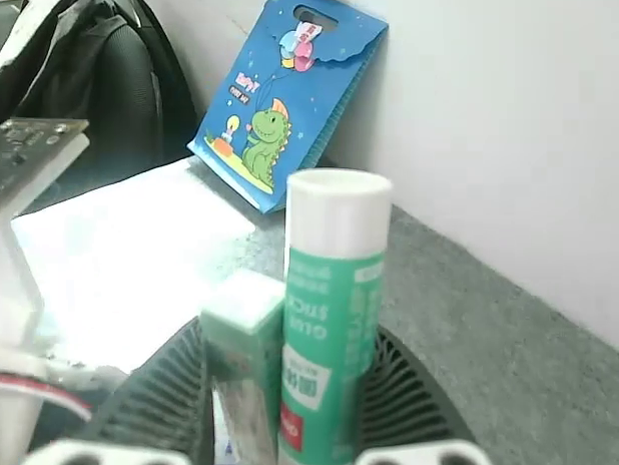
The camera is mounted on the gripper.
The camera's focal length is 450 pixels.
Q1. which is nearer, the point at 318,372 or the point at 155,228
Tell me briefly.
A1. The point at 318,372, I think.

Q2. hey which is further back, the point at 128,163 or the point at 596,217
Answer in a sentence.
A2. The point at 128,163 is further.

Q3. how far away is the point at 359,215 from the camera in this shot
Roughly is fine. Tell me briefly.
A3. Roughly 8 centimetres from the viewpoint.

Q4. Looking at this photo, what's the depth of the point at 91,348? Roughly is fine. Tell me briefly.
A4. Roughly 44 centimetres from the viewpoint.

